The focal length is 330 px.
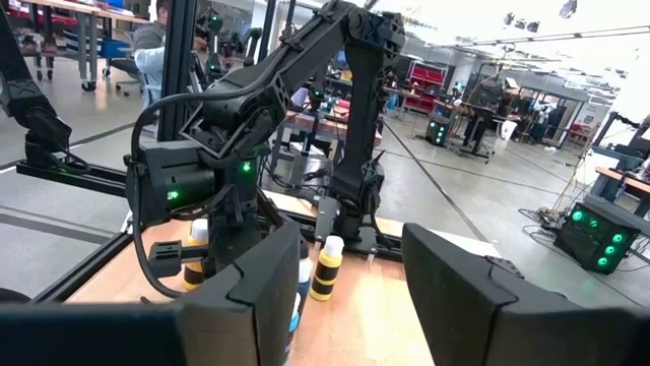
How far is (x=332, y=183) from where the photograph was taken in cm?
62.6

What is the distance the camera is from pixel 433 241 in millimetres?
89

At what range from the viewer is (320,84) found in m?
1.891

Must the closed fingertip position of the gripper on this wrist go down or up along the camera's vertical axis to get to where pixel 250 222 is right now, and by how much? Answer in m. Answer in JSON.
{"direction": "down", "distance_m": 0.030}

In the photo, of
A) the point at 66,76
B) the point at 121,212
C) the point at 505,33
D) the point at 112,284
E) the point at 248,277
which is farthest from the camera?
the point at 505,33

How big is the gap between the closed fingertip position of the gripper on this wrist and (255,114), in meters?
0.252

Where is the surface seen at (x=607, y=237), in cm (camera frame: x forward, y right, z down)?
(271.0, 235.7, 47.5)

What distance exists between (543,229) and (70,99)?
539.0 centimetres

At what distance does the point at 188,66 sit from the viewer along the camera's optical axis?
55.0 cm

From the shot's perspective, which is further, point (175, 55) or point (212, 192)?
point (175, 55)

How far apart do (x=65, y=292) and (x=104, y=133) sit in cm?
314.4

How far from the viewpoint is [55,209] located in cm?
191.8

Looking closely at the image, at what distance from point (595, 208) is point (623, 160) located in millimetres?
640

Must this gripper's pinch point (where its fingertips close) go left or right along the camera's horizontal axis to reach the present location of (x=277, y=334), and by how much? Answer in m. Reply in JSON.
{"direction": "left", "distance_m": 0.021}

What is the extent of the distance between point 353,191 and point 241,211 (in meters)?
0.277

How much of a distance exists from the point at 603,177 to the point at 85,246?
4244mm

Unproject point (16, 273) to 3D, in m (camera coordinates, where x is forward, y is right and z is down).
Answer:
(1.440, -1.348, 0.413)

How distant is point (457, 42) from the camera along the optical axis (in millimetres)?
5241

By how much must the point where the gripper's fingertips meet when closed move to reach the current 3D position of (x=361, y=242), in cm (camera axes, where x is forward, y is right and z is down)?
(54.5, 6.4, 10.5)

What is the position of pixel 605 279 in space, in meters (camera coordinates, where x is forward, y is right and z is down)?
(2.767, 2.388, 0.837)

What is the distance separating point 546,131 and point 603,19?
5.580ft

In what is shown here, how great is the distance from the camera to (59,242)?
1.678 meters

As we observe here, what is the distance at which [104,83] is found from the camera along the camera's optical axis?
463.1 cm

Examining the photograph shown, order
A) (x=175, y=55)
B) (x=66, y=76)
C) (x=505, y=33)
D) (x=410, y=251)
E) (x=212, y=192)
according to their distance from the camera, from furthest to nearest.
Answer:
(x=505, y=33) → (x=66, y=76) → (x=175, y=55) → (x=212, y=192) → (x=410, y=251)

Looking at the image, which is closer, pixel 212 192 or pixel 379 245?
pixel 212 192

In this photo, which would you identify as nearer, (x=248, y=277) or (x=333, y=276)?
(x=248, y=277)

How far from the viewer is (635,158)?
3027 millimetres
